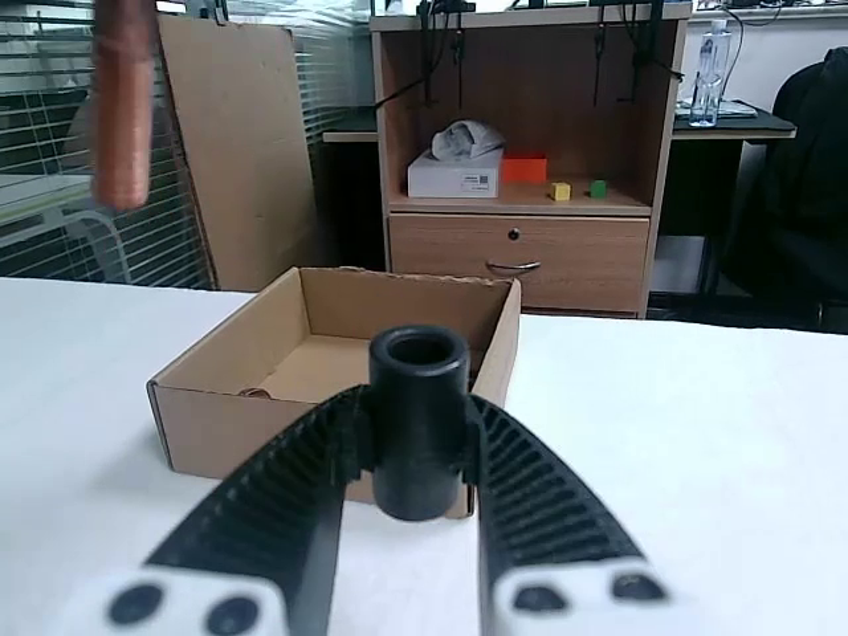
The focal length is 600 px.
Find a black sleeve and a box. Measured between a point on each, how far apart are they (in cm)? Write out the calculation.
Black sleeve: pixel (420, 422), depth ≈ 11.3 cm
Box: pixel (314, 347), depth ≈ 41.2 cm
Offset in the image plane ≈ 8.1 cm
Depth offset = 41.2 - 11.3 = 29.9 cm
Straight-line distance = √(offset in the image plane² + depth offset²) = √(8.1² + 29.9²) = 31.0 cm
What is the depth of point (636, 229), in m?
1.182
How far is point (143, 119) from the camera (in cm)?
10.7
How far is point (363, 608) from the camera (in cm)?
22.3
